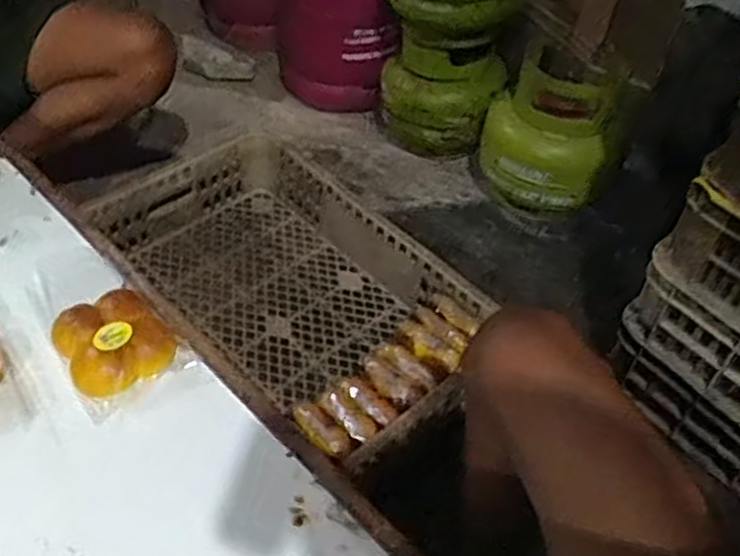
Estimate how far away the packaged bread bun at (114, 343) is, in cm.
77.4
